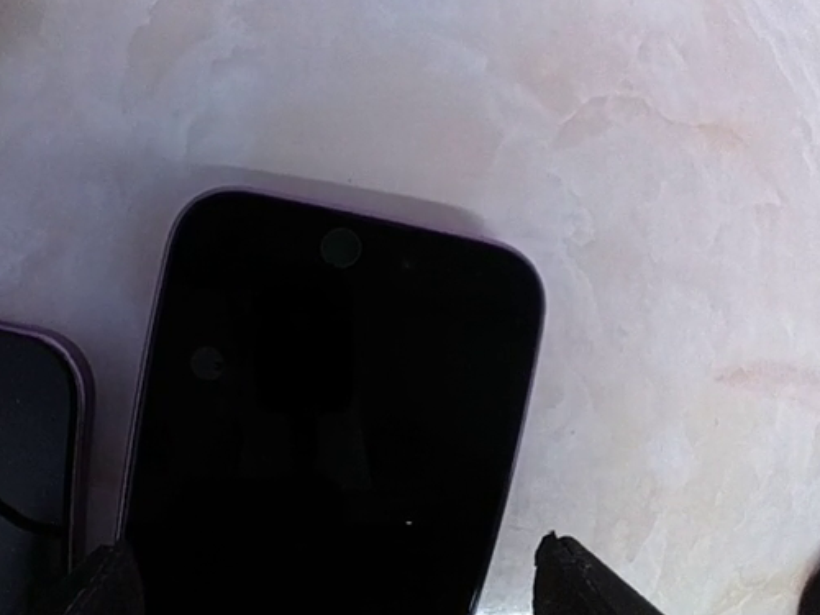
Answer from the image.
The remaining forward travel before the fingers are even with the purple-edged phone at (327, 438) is 2 centimeters.
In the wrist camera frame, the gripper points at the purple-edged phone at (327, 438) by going up.
